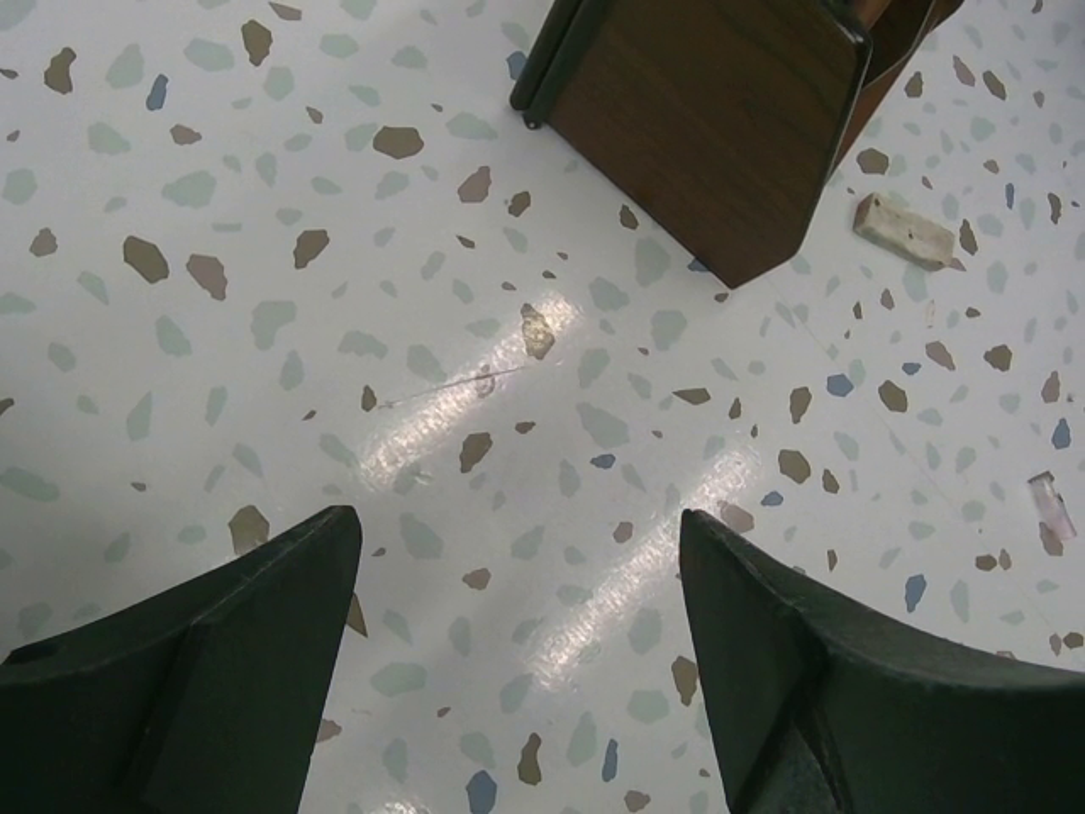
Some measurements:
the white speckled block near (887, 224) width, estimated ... 22mm
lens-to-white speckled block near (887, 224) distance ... 338mm
